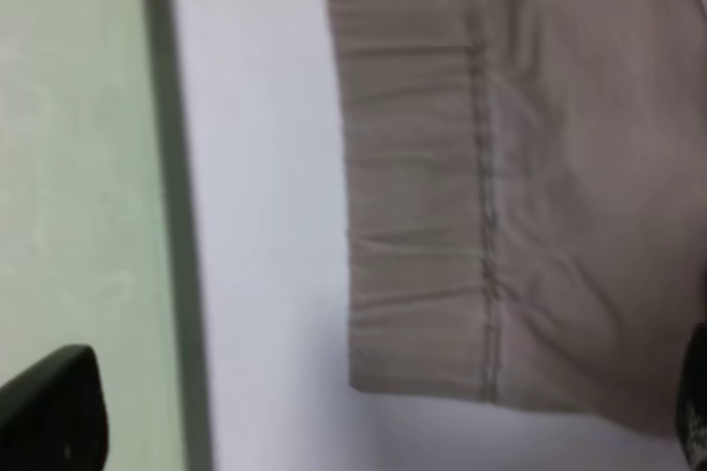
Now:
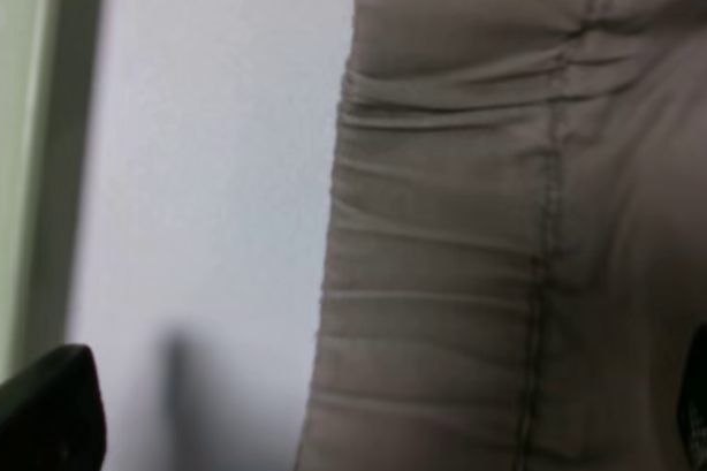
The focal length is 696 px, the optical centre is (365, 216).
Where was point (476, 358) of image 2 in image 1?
[439, 116]
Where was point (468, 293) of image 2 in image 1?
[427, 76]
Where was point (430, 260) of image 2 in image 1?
[398, 60]
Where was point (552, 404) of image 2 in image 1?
[496, 138]
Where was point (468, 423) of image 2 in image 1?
[441, 156]
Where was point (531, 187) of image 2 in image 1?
[455, 1]
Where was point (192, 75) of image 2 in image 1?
out of view
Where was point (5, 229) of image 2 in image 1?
[140, 109]
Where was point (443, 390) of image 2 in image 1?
[422, 138]
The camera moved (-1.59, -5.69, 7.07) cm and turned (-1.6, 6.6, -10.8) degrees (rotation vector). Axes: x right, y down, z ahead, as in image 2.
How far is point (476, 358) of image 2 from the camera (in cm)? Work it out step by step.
Same point in image 1: (439, 116)
Lens distortion: small
Without the rotation = (439, 116) rotated by (1.6, -6.6, 10.8) degrees = (378, 105)
Parallax in y = 105 − 358 = -253 px
Pixels from centre = 105 − 216 = -111 px
Depth = (focal length × move down − pixels from centre × move ahead) / parallax = (696 × (-5.69) − (-111) × 7.07) / (-253) = (-3960.24 − (-784.77)) / (-253) = -3175.47 / (-253) = 12.6 cm
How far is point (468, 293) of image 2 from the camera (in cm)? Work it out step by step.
Same point in image 1: (427, 76)
Lens distortion: small
Without the rotation = (427, 76) rotated by (1.6, -6.6, 10.8) degrees = (374, 63)
Parallax in y = 63 − 293 = -230 px
Pixels from centre = 63 − 216 = -153 px
Depth = (focal length × move down − pixels from centre × move ahead) / parallax = (696 × (-5.69) − (-153) × 7.07) / (-230) = (-3960.24 − (-1081.71)) / (-230) = -2878.53 / (-230) = 12.5 cm
